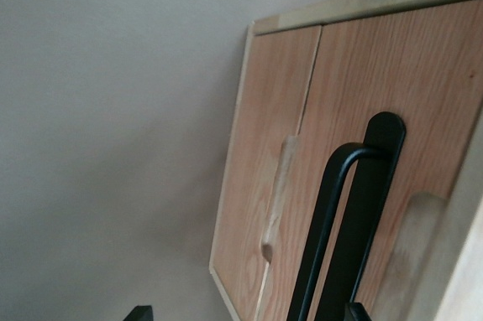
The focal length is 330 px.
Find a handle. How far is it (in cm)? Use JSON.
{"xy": [378, 153], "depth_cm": 19.1}
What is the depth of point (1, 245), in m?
0.356
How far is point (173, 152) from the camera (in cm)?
39.9
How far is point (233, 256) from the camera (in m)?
0.396
